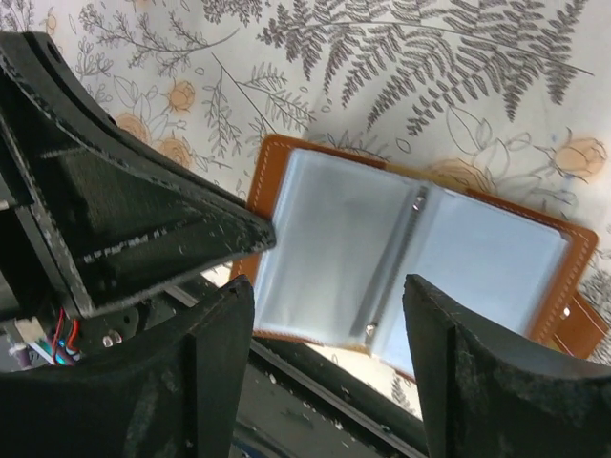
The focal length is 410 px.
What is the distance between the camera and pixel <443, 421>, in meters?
I'd estimate 0.096 meters.
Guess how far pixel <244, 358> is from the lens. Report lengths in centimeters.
Depth: 13.4 centimeters.
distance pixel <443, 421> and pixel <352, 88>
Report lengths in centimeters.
Around 16.4 centimeters.
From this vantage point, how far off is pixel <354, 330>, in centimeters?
21.8 centimeters or so.
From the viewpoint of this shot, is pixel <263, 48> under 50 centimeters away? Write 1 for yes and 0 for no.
1
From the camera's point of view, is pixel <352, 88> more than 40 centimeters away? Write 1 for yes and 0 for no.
0
